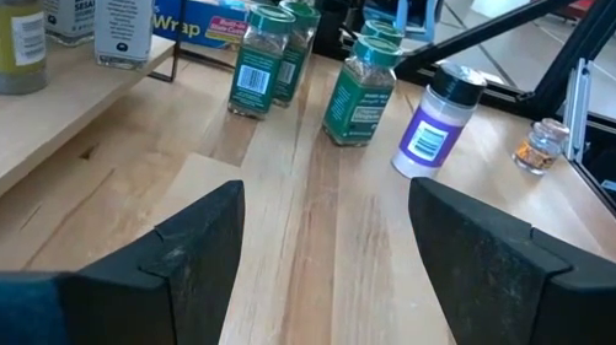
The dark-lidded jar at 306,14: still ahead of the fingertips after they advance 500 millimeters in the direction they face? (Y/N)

N.

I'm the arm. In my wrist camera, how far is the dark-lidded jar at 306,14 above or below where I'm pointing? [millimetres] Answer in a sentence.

Offset is 25 millimeters up.

